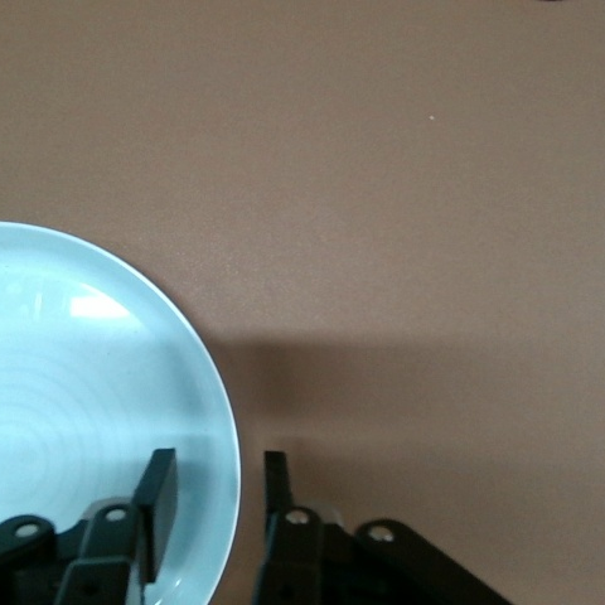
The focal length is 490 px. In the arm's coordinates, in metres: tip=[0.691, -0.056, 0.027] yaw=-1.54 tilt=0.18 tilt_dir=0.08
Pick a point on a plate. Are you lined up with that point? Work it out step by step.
Plate: at (22, 371)
Going straight down, the gripper lands at: (225, 466)
Error right in the picture ≈ -0.081 m
Error up in the picture ≈ 0.037 m
Picture right, in the arm's axes = (cos(yaw), sin(yaw)) = (cos(-1.54), sin(-1.54)) = (0.031, -1.000)
Picture up, in the arm's axes = (-sin(yaw), cos(yaw)) = (1.000, 0.031)
Move = error right × picture right + error up × picture up = -0.081 × (0.031, -1.000) + 0.037 × (1.000, 0.031) = (0.034, 0.082) m
Target = tip + move = (0.691, -0.056) + (0.034, 0.082) = (0.725, 0.026) m
Length of the move = √(0.034² + 0.082²) = 0.089 m
Lined up (within 0.02 m)? 0.089 ≥ 0.02, so no
